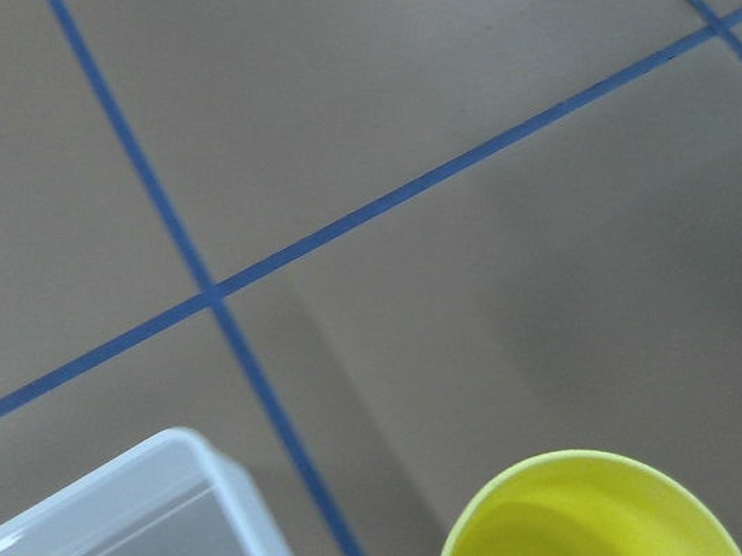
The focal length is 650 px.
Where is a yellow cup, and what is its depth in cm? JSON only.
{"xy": [569, 520], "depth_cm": 22.8}
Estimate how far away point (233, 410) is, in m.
0.379
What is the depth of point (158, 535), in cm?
35.5
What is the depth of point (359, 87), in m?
0.451
